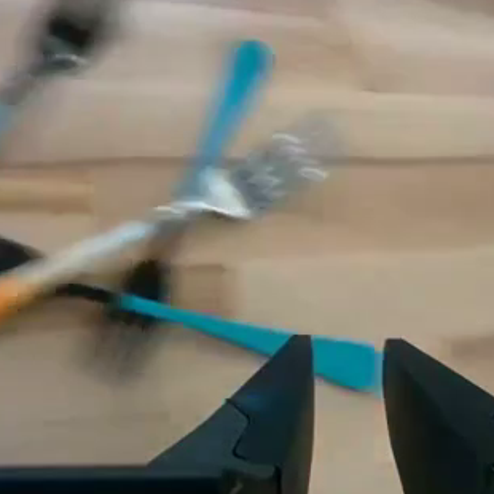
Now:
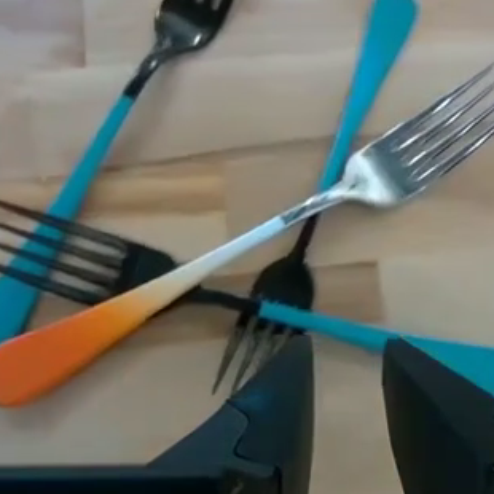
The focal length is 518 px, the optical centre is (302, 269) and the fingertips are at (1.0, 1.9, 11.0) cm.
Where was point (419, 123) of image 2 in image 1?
[271, 153]
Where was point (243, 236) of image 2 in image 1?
[110, 236]
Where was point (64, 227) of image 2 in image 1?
out of view
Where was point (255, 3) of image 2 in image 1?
[127, 38]
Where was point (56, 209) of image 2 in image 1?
out of view
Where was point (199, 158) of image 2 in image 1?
[67, 165]
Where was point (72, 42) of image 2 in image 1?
out of view
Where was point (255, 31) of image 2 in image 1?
[125, 60]
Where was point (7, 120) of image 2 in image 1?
out of view
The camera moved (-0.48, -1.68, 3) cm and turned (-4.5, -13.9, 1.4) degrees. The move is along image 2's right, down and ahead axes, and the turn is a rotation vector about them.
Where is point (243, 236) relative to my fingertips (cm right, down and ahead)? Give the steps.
In image 1: (110, 236)
Lens distortion: small
Corrected for the turn = (110, 236) rotated by (4.5, 13.9, -1.4) degrees = (242, 201)
Disparity in y = 201 - 236 = -35 px
Pixels from centre = 201 - 269 = -68 px
Depth = (focal length × move down - pixels from centre × move ahead) / disparity = (518 × (-1.68) - (-68) × 3) / (-35) = (-870.24 - (-204)) / (-35) = -666.24 / (-35) = 19.0 cm
Right of the camera = (x - centre x) × depth / focal length = (243 - 302) × 19.0 / 518 = -2.2 cm
Down from the camera = (y - centre y) × depth / focal length = (236 - 269) × 19.0 / 518 = -1.2 cm
From the fingertips = (right, down, depth) - fingertips = (-2.2, -1.2, 19.0) - (1.0, 1.9, 11.0) = (-3.2, -3.1, 8.0) cm
Would closing now pinch that exact spot? no
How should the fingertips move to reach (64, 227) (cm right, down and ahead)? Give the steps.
In image 1: out of view, so can't triangulate
Depth ≈ 18.7 cm
Right of the camera = (x - centre x) × depth / focal length = (64 - 302) × 18.7 / 518 = -8.6 cm
Down from the camera = (y - centre y) × depth / focal length = (227 - 269) × 18.7 / 518 = -1.5 cm
From the fingertips = (right, down, depth) - fingertips = (-8.6, -1.5, 18.7) - (1.0, 1.9, 11.0) = (-9.6, -3.4, 7.7) cm
Would closing now pinch that exact spot? no
